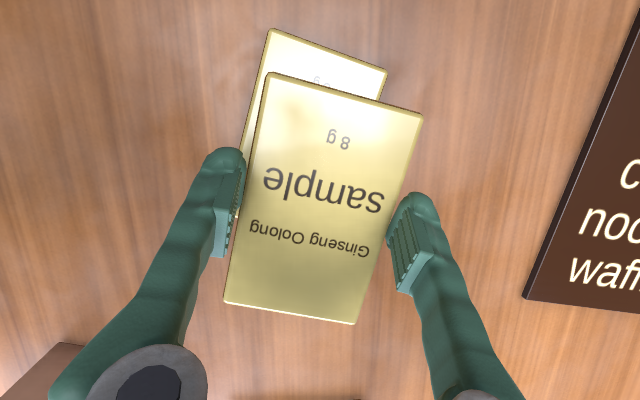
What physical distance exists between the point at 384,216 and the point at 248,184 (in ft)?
0.208

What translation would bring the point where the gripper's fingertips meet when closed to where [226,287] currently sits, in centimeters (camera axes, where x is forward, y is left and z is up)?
(0.7, 4.5, -4.2)

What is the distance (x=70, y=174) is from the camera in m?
0.177

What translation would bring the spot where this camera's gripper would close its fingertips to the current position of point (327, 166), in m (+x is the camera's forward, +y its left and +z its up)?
(-0.006, -0.003, 0.015)

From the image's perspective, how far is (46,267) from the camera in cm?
19.2

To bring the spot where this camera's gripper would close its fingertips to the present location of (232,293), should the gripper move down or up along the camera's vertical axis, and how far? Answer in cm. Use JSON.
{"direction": "down", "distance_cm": 4.5}

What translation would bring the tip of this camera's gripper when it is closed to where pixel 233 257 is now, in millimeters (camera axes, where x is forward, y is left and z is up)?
(3, 41, -27)

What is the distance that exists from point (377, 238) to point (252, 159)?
0.222ft

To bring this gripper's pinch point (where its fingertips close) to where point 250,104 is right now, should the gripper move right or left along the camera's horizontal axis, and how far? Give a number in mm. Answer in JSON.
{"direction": "left", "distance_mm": 39}

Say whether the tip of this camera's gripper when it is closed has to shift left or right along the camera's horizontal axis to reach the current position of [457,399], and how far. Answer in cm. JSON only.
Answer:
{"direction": "right", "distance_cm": 2.8}

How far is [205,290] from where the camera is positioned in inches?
8.05

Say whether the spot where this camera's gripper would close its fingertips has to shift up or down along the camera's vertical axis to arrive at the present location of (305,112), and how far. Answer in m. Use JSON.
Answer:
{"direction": "up", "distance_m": 0.036}

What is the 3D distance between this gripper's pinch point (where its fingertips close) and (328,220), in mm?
10

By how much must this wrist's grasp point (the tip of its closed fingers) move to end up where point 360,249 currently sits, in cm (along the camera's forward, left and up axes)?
(0.6, -1.9, -2.4)

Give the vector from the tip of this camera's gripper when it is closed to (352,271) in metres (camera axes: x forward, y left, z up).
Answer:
(0.009, -0.015, -0.035)

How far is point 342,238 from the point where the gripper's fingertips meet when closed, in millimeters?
21

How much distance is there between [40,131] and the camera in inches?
6.67

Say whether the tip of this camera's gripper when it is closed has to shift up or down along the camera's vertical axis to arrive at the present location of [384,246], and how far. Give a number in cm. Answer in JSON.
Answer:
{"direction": "down", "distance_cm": 3.2}

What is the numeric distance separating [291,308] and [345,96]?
0.338ft

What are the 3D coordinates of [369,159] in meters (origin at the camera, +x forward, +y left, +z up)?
(0.130, -0.022, 0.018)
